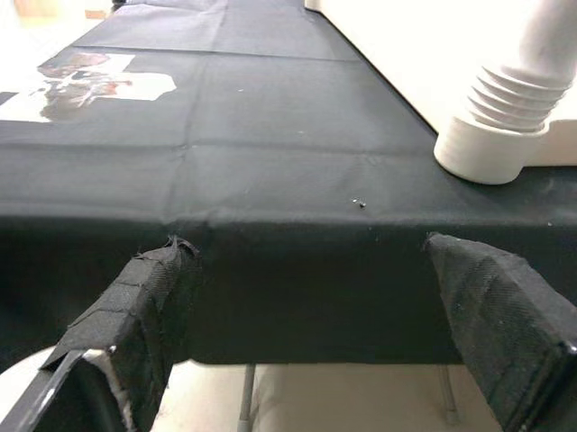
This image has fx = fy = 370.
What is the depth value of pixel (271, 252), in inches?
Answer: ~8.4 in.
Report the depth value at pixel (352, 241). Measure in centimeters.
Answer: ~21.4 cm.
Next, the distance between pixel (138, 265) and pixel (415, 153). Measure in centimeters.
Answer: ~23.9 cm.
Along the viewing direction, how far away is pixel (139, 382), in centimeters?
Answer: ~6.8 cm.
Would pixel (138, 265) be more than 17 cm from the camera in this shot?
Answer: No.
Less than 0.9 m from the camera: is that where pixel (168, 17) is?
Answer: Yes.
